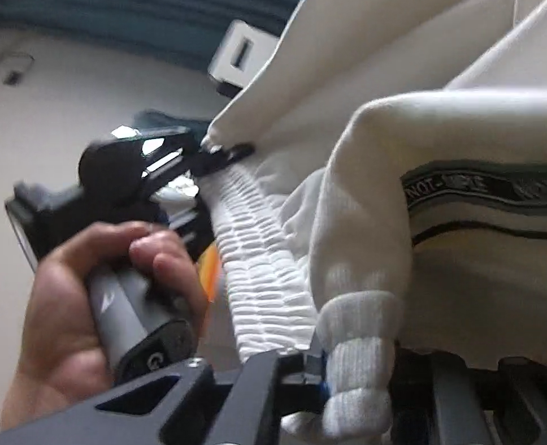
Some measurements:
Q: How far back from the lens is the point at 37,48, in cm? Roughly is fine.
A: 191 cm
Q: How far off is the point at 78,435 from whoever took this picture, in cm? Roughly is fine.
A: 6 cm
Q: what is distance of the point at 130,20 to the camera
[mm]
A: 1835 mm
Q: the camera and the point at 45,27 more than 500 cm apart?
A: nope
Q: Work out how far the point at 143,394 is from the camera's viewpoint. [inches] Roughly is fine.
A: 3 in
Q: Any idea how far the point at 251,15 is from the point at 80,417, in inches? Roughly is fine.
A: 74 in
